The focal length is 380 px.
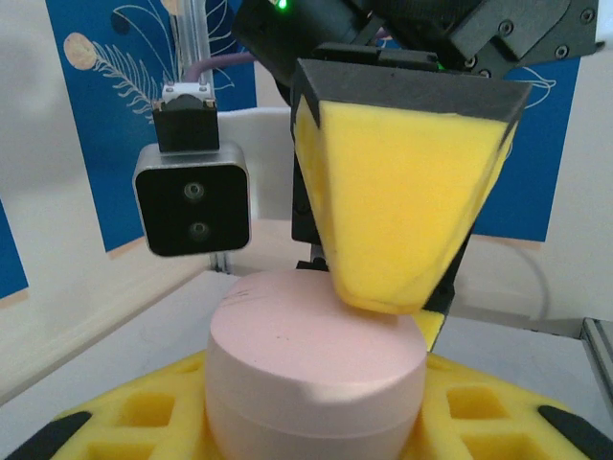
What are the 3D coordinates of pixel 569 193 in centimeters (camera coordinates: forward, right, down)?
(57.3, 40.3, -5.6)

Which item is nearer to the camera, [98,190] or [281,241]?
[98,190]

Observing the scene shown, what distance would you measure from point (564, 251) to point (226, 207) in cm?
63.9

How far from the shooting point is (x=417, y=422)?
0.061 m

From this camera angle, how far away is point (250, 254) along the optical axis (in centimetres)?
87.5

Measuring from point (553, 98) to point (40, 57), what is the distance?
2.364ft

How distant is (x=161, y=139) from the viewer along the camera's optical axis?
138 millimetres

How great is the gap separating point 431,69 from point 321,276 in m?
0.075

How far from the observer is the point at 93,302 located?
61.5cm

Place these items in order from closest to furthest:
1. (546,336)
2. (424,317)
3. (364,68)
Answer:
(364,68)
(424,317)
(546,336)

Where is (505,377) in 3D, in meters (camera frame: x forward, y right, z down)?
(0.500, 0.266, 0.198)

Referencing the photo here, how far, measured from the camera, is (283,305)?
7.2 cm

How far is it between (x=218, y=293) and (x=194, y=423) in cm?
70.2

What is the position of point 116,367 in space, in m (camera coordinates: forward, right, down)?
(0.545, -0.278, 0.201)

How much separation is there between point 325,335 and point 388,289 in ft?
0.046

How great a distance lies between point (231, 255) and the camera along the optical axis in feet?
2.939

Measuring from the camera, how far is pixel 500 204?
619 mm

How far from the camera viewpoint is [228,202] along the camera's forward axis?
0.146m

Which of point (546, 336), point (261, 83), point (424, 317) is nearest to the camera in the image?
point (424, 317)

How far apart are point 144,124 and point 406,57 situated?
2.150ft

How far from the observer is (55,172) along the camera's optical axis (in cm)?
53.7

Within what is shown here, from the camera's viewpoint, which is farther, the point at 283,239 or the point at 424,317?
the point at 283,239

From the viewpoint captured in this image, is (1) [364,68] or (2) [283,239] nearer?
(1) [364,68]
